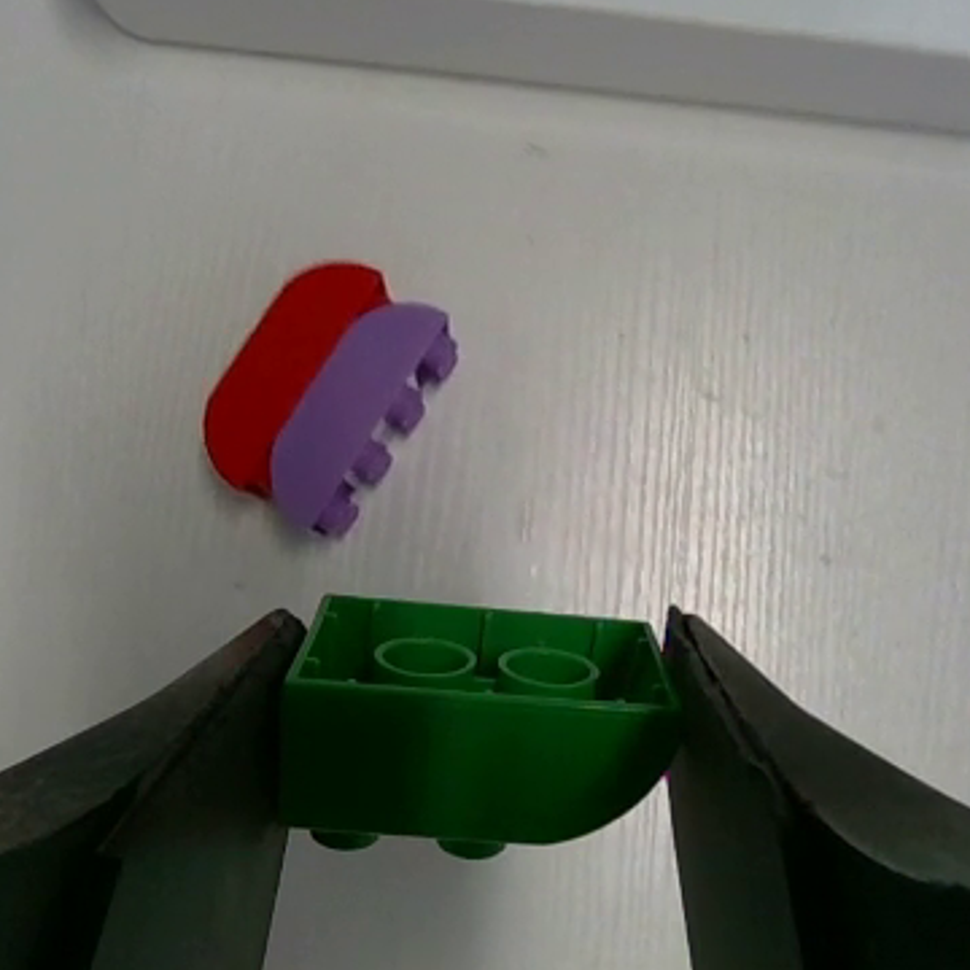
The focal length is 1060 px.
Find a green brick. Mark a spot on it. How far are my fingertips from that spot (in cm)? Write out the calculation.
Where the fingertips would meet: pixel (487, 639), depth ≈ 14.9 cm
Green brick: pixel (467, 728), depth ≈ 12.2 cm
Forward = object depth - fingertip depth = 12.2 - 14.9 = -2.7 cm
Right of the fingertips ≈ -0.1 cm
Down from the fingertips ≈ 0.7 cm
Straight-line distance = √(forward² + right² + down²) = √((-2.7)² + (-0.1)² + 0.7²) = 2.8 cm
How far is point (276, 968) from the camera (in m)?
0.275
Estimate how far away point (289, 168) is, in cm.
28.9
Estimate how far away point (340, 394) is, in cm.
25.5
